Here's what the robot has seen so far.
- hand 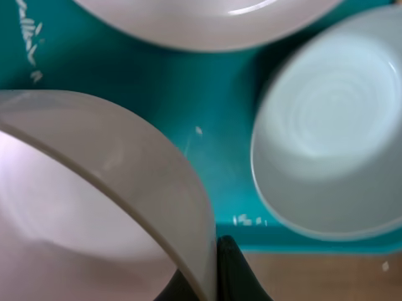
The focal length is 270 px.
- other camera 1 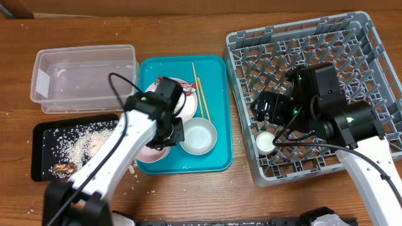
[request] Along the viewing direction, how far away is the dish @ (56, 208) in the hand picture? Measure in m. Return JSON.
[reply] {"value_m": 0.123}
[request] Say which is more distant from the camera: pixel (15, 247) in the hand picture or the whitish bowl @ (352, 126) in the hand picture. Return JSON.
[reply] {"value": "whitish bowl @ (352, 126) in the hand picture"}
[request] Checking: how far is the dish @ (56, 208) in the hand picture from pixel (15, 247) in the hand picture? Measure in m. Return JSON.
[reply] {"value_m": 0.022}
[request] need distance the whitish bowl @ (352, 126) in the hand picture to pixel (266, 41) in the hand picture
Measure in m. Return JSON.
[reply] {"value_m": 0.083}
